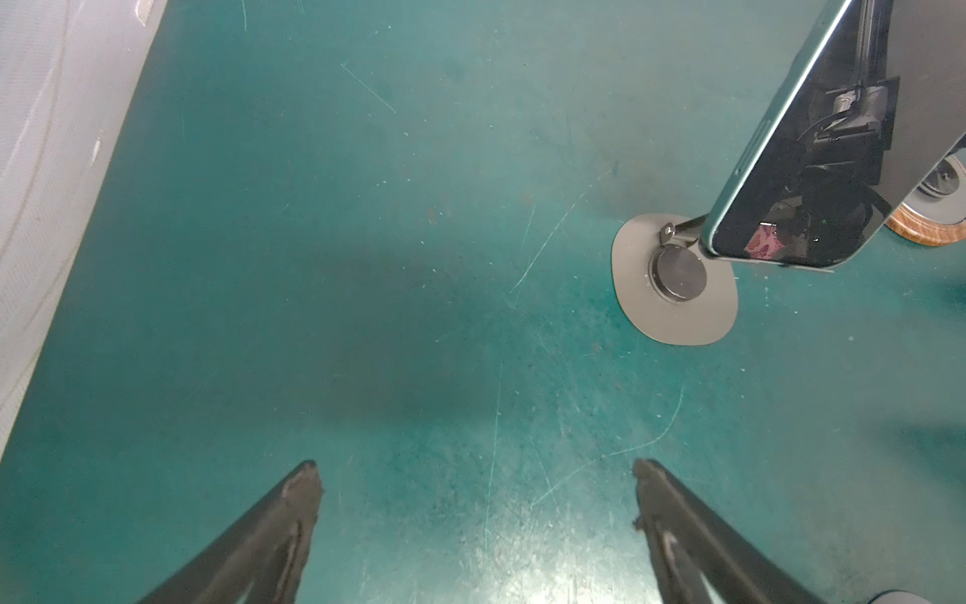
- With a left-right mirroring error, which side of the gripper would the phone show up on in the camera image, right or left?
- left
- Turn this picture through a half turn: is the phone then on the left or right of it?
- left
